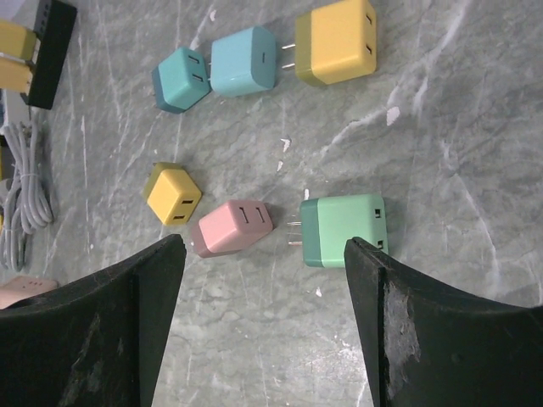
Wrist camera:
If you cut the picture in two and binned the half without the yellow plug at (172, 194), which half, right or left, did you bin?
a) right
b) left
Answer:
a)
If the image gets a direction arrow showing which way the yellow plug must move to reach the gripper, does it point right or left?
a) left
b) right
Answer:
b)
